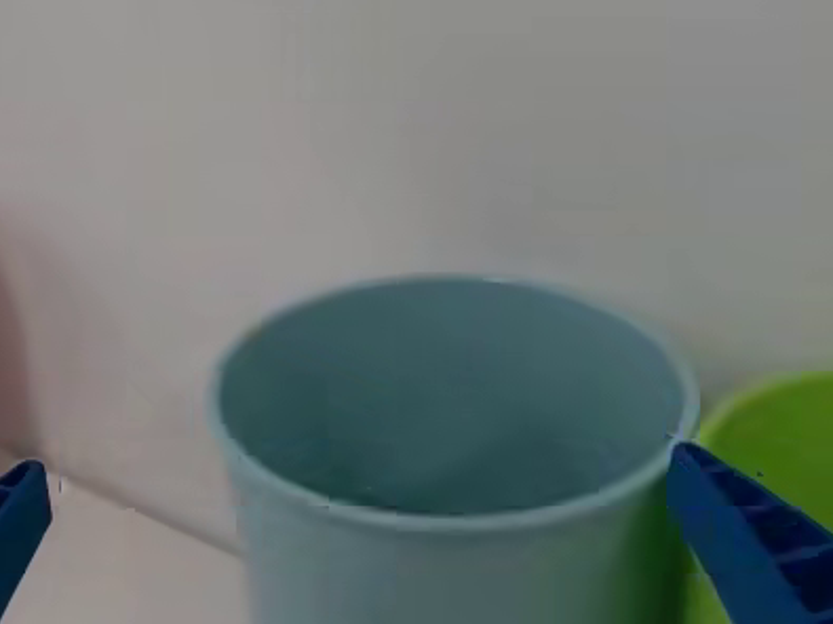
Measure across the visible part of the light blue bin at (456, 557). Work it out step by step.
Real size: about 12.6 cm
Opposite edges: (252, 594), (654, 594)
Apparent size = 654 - 252 = 402 px
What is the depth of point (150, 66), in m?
0.426
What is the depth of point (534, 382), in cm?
34.8
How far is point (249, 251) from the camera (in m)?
0.433
